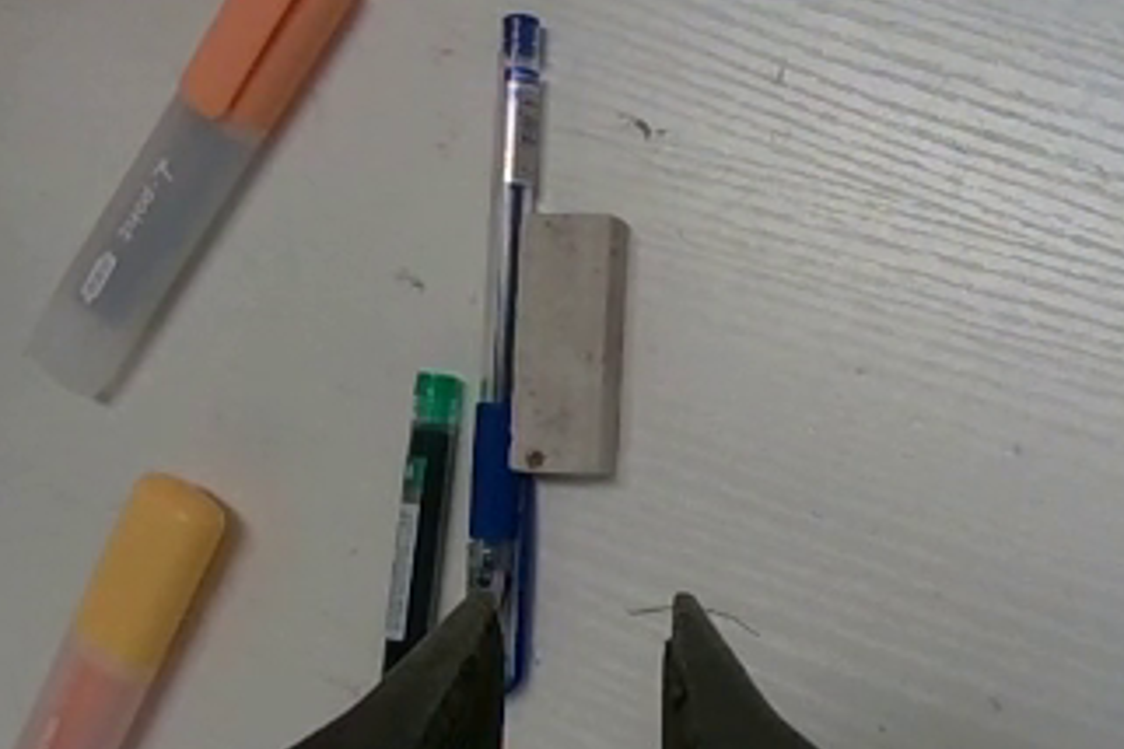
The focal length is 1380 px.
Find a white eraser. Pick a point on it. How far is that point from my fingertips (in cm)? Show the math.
Where the fingertips would meet: at (579, 625), depth ≈ 14.9 cm
White eraser: at (572, 250), depth ≈ 28.7 cm
Ahead = object depth − fingertip depth = 28.7 − 14.9 = 13.8 cm
Right of the fingertips ≈ -0.7 cm
Down from the fingertips ≈ -6.3 cm
Straight-line distance = √(ahead² + right² + down²) = √(13.8² + (-0.7)² + (-6.3)²) = 15.2 cm
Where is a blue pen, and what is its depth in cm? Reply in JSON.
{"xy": [502, 512], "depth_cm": 29.4}
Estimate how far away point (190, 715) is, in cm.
32.6
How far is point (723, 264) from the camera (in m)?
0.286
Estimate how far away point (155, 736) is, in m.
0.329
